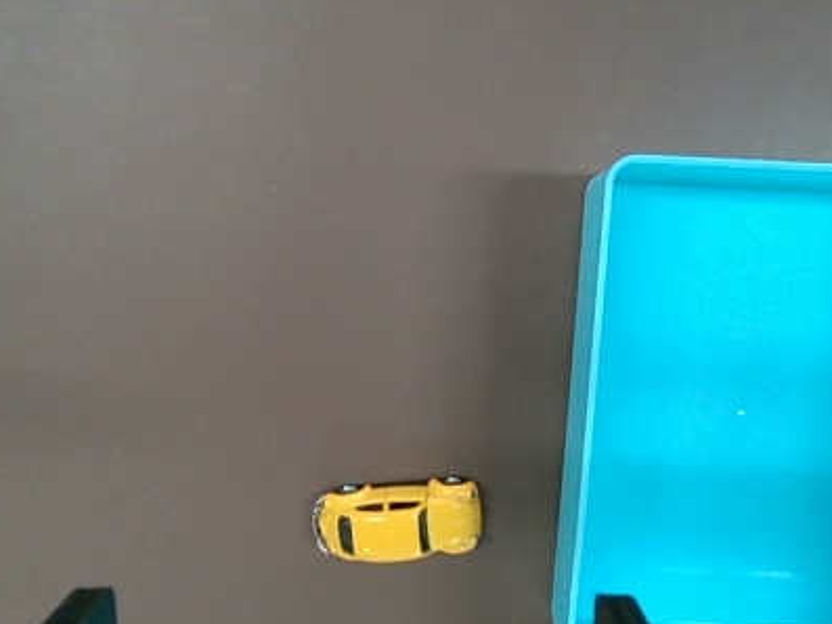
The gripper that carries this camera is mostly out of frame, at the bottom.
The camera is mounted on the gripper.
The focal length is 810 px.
how far is the hand from the car at the finger tips
Use a full sentence. From the end effector fingertips to the car it is 34.9 centimetres.
Q: lateral offset of the bin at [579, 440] from the end effector's fingertips. Use a full sentence. Laterally, the bin lies away from the gripper tips by 10.2 centimetres right.
What distance separates the bin from the camera? Use a full sentence. The distance from the camera to the bin is 44.0 centimetres.
